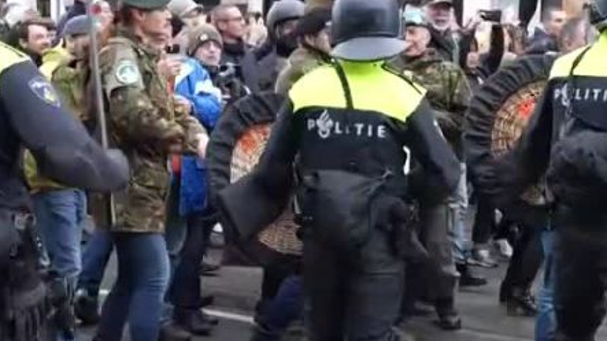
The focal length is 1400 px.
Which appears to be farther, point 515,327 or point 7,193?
point 515,327

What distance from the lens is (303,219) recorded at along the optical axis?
17.8 ft

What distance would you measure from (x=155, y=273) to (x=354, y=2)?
2.05 meters

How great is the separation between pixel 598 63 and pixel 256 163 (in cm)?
164

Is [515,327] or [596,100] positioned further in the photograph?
[515,327]

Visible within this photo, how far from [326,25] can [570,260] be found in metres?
2.63

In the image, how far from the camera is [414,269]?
18.7ft

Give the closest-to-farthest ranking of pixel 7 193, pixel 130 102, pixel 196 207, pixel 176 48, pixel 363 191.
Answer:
pixel 7 193 < pixel 363 191 < pixel 130 102 < pixel 196 207 < pixel 176 48

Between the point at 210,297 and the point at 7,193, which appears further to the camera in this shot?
the point at 210,297

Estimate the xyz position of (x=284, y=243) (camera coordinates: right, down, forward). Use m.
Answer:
(-0.09, 0.35, 6.72)

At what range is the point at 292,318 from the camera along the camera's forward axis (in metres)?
7.74

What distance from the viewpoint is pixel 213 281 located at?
10375 mm

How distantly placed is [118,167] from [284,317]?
3593mm

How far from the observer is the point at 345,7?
5.39 meters

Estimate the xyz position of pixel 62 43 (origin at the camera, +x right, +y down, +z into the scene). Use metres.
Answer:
(-1.45, -0.77, 8.64)

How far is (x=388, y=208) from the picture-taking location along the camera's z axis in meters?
5.34

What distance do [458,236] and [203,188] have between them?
2109 mm

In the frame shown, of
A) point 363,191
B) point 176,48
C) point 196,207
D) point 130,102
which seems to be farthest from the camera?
point 176,48

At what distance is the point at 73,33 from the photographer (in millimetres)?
7680

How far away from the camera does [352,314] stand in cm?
542

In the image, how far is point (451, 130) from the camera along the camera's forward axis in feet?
27.7

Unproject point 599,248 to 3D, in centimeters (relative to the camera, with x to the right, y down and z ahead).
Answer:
(114, 30, 533)

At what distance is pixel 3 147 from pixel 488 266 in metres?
7.01
